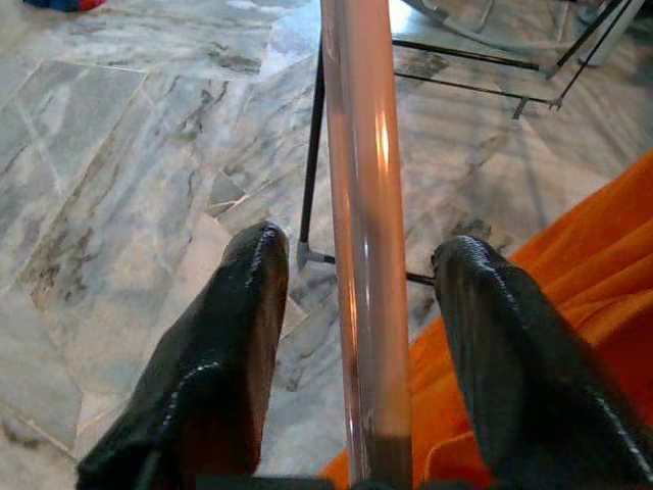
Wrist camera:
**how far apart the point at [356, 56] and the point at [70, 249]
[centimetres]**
About 95.6cm.

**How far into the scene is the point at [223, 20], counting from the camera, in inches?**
The point at [223, 20] sits about 52.2in away.

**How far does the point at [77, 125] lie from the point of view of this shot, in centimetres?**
Depth: 106.0cm.

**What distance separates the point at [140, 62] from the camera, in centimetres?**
Close to 119.9cm.

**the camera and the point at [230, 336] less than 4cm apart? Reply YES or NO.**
NO

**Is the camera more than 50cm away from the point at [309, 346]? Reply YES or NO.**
YES

